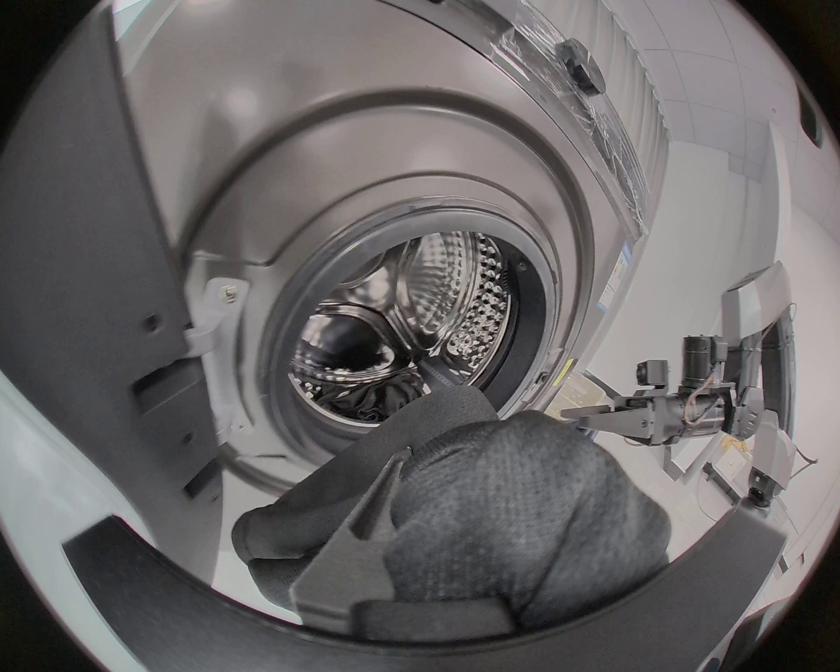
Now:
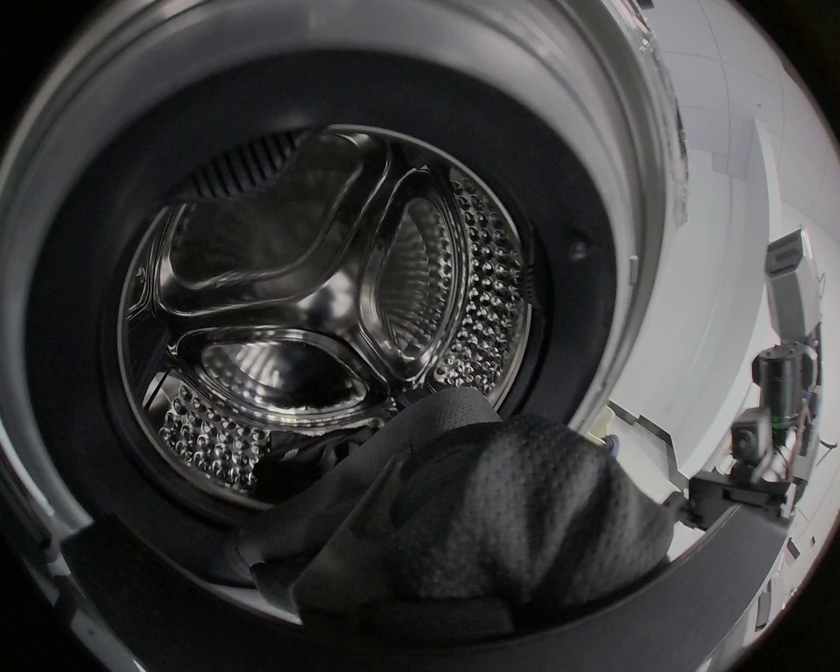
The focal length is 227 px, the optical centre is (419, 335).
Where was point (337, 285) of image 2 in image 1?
[380, 275]
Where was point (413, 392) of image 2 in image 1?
[431, 359]
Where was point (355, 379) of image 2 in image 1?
[387, 347]
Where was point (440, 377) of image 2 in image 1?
[452, 348]
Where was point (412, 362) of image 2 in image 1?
[431, 335]
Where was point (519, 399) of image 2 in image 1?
[503, 356]
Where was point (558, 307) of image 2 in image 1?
[522, 297]
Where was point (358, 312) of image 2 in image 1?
[394, 294]
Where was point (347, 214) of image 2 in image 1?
hidden
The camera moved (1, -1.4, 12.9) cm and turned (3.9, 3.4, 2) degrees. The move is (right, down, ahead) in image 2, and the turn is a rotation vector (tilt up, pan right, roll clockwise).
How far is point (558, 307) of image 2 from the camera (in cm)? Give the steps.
Match in image 1: (522, 297)
Lens distortion: too large to triangulate
Depth by eye ≈ 15.0 cm
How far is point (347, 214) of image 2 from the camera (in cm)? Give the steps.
Match in image 1: hidden, so can't triangulate
Depth by eye ≈ 27.9 cm
